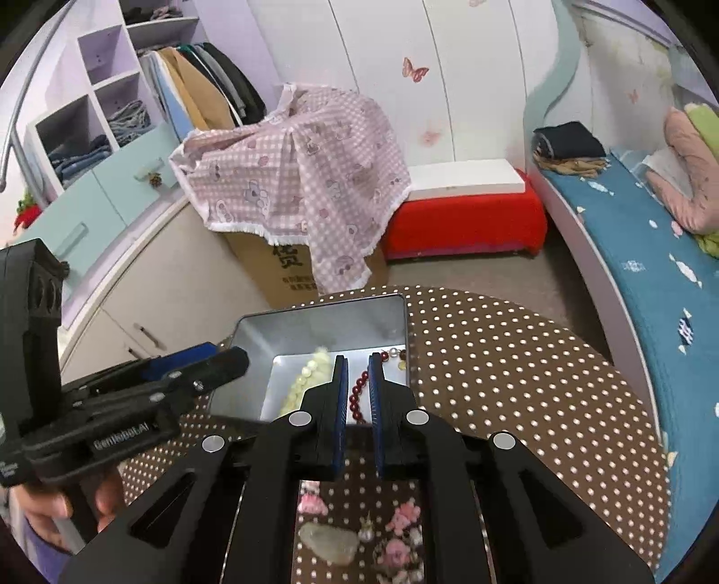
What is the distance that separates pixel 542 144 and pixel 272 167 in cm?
108.8

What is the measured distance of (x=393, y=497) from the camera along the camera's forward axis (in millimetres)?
158

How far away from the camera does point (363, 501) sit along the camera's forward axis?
16.1 centimetres

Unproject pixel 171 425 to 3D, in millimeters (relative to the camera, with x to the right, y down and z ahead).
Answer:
(-72, 50, 84)

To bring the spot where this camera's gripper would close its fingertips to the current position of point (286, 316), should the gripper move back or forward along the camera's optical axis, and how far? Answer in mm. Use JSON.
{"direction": "forward", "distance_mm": 94}

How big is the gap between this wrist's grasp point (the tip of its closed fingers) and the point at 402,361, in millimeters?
110

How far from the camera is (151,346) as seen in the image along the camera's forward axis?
2.098 feet

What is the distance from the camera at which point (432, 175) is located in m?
1.151

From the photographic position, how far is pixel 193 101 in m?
0.716

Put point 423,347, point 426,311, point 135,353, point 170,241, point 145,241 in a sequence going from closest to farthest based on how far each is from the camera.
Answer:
point 423,347 → point 426,311 → point 135,353 → point 145,241 → point 170,241

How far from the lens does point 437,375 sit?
0.214 m

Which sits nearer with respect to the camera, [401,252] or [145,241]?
[145,241]

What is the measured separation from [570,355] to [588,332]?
0.976 metres

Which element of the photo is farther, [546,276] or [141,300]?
[546,276]

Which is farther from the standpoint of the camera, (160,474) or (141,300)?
(141,300)

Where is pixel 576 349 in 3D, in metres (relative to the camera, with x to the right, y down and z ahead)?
(0.192, 0.043, 0.180)

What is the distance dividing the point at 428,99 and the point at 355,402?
1339 mm

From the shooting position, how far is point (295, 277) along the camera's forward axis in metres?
1.006

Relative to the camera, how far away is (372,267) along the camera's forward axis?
3.508ft

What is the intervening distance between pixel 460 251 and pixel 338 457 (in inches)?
50.20

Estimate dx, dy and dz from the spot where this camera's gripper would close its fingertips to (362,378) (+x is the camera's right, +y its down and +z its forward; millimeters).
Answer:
(6, 31, 102)

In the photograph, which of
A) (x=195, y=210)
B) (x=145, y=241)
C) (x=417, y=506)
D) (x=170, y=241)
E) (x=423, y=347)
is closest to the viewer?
(x=417, y=506)

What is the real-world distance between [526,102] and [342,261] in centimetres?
117.4

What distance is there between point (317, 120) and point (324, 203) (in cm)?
25.9

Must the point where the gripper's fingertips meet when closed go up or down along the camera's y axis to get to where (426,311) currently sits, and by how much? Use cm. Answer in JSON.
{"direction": "up", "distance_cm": 2.4}

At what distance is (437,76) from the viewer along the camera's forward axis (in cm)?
91.8

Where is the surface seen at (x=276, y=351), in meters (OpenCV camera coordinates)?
(-0.078, 0.051, 0.267)
